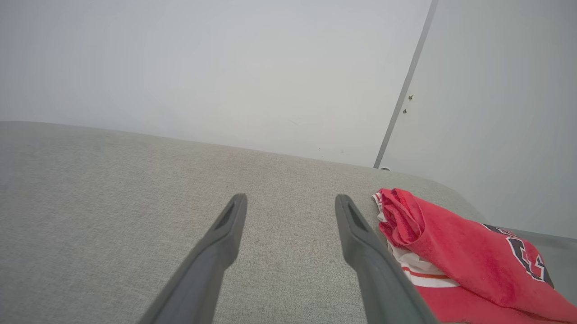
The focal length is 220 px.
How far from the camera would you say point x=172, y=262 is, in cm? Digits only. 20.8
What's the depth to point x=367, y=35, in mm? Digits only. 497
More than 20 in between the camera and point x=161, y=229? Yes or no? No.
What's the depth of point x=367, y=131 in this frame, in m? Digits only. 0.604
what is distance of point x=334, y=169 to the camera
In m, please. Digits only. 0.410
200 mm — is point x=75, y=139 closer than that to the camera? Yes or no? No.
